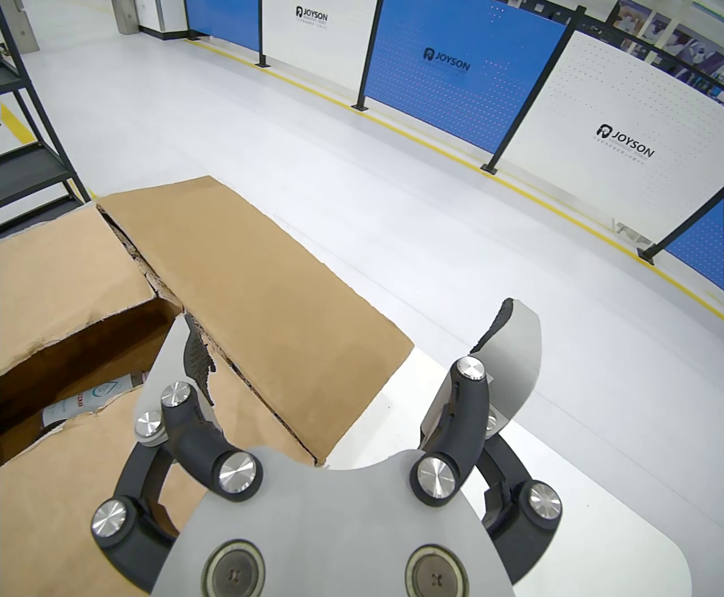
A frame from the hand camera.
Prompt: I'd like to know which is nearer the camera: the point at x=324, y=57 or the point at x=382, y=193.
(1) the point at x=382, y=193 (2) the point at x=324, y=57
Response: 1

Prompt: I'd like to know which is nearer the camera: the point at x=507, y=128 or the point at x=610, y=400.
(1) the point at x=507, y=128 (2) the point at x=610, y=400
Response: 2

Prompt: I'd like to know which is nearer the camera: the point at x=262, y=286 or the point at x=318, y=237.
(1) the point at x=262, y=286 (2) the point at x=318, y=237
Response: 1

